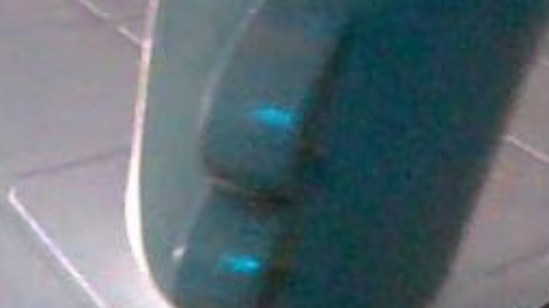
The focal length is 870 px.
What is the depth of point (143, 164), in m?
0.179
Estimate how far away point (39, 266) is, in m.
0.204
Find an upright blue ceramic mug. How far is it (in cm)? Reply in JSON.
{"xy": [339, 119], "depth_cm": 15.4}
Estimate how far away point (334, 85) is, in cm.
15.1
